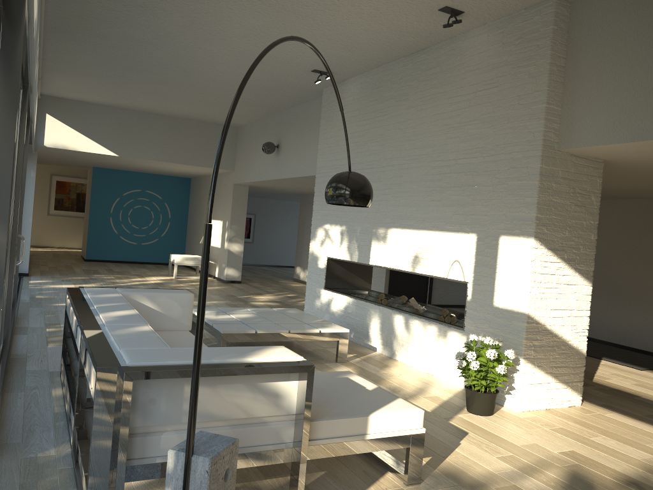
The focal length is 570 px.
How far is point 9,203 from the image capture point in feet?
8.65

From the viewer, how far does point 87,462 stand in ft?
8.68

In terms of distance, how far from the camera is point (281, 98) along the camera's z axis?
819 centimetres

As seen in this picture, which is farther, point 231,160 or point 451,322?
point 231,160

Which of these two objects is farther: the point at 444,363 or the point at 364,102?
the point at 364,102

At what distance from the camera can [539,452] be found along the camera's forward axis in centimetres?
339

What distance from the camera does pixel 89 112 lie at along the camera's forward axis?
32.2 ft

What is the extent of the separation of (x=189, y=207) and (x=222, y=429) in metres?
12.2

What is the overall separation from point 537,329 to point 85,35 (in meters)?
5.32

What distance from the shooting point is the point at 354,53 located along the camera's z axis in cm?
582

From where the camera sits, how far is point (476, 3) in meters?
4.35

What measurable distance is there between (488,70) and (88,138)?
7.50 m

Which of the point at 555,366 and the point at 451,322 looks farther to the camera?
the point at 451,322

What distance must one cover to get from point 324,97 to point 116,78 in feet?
9.67

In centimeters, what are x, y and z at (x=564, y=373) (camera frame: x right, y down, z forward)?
(184, 105, 438)

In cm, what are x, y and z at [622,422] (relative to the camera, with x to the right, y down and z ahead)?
(216, 135, 414)

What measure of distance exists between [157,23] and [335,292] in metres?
3.49

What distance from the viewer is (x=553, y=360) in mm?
4306

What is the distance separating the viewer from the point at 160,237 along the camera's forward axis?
13.8 metres

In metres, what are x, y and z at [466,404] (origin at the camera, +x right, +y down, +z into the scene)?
(1.01, 1.21, 4.09)

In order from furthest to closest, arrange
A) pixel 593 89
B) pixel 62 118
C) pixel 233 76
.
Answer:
pixel 62 118
pixel 233 76
pixel 593 89

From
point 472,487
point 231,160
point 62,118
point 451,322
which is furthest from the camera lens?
point 231,160

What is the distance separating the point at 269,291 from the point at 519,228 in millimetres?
6684
